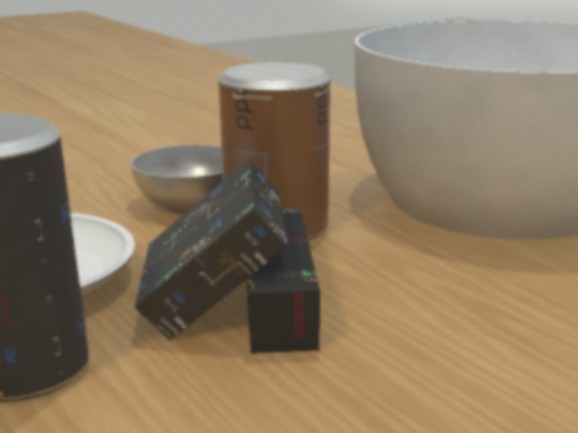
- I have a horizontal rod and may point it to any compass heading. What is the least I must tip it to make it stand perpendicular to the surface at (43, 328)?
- Approximately 0 deg.
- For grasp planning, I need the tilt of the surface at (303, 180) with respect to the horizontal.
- Approximately 90 deg.
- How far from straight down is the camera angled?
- Approximately 70 deg.
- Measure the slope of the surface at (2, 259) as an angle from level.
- Approximately 90 deg.
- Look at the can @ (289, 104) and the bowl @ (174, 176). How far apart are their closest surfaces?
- Approximately 0.5cm.
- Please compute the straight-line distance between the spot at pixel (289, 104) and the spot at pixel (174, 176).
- Approximately 17.1cm.
